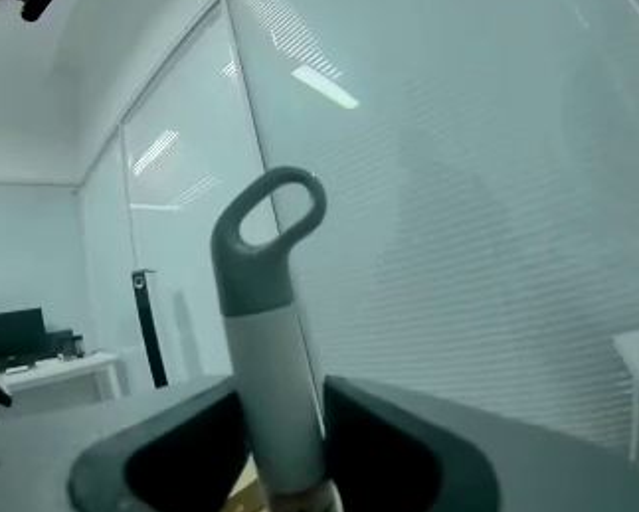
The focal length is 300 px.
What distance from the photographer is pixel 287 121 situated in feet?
2.91

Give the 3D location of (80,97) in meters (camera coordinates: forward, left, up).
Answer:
(2.088, 2.235, 1.461)

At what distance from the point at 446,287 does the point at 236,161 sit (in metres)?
0.82

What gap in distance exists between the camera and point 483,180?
0.61 metres

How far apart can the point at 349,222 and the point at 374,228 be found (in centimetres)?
7.8

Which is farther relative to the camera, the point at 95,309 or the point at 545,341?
the point at 95,309

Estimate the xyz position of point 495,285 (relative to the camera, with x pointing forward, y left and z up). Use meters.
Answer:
(0.618, -0.391, -0.069)

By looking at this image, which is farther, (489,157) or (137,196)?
(137,196)

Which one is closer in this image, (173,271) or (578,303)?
(578,303)

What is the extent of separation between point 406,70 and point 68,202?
2.81 m

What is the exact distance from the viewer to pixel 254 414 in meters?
0.09

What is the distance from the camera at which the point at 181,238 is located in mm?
1277

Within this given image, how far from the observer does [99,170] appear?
1.84m

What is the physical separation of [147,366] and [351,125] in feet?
5.79

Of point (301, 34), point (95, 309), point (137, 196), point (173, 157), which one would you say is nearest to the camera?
point (301, 34)

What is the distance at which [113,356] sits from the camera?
6.123ft

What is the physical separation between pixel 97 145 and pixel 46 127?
0.92 metres

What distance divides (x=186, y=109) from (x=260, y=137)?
0.53 m

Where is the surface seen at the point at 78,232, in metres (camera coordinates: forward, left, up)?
(2.137, 2.086, 0.179)

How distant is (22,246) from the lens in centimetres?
176.5

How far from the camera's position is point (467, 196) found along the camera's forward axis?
0.63 meters

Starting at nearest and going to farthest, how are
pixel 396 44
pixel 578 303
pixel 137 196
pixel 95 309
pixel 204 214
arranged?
pixel 578 303 < pixel 396 44 < pixel 204 214 < pixel 137 196 < pixel 95 309

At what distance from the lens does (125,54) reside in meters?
1.53
